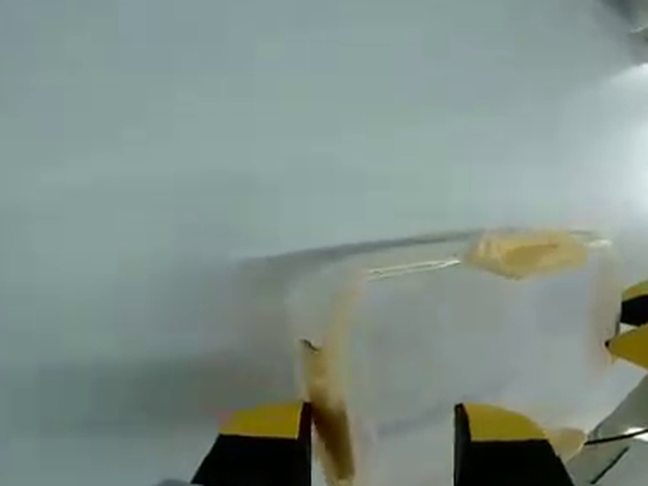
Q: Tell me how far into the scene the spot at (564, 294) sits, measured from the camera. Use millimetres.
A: 234 mm
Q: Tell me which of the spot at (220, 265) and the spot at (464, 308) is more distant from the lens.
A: the spot at (464, 308)
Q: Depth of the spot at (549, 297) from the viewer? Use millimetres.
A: 228 mm
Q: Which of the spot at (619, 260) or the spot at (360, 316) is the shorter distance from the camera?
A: the spot at (360, 316)
